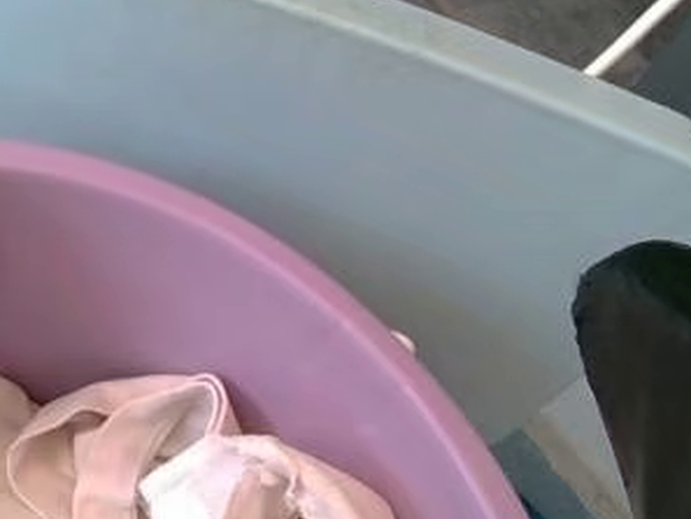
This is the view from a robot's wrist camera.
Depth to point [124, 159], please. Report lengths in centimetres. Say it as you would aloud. Thirty-four centimetres
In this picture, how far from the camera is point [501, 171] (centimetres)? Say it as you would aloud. Thirty-three centimetres
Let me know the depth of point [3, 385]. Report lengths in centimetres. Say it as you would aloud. Thirty-five centimetres
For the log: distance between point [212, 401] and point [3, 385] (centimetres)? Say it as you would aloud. Nine centimetres
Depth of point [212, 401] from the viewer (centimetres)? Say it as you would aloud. Thirty-three centimetres
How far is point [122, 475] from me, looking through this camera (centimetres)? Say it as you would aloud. Thirty-two centimetres
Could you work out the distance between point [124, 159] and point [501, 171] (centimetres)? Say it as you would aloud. Thirteen centimetres
